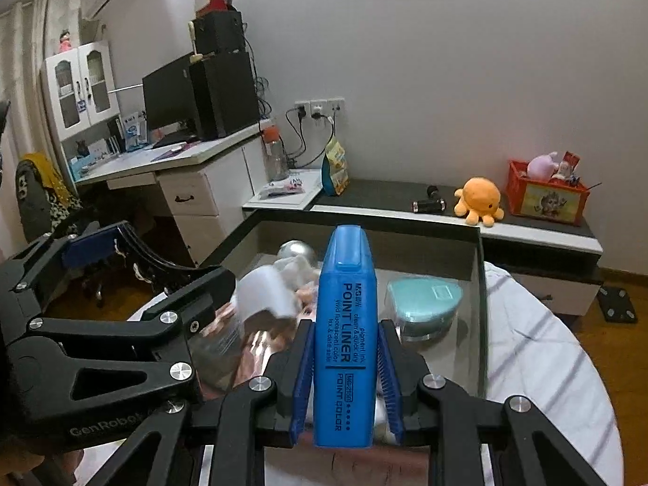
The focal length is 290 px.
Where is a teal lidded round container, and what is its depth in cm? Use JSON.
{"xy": [423, 301], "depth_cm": 24.1}
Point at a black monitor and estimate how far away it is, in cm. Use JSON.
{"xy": [166, 96], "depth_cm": 117.9}
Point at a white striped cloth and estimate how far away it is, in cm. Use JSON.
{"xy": [553, 358], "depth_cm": 20.3}
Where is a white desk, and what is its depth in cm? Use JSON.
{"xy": [184, 179], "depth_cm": 96.9}
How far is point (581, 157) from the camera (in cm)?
89.7
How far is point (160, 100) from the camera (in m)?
1.20
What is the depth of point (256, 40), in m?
1.05
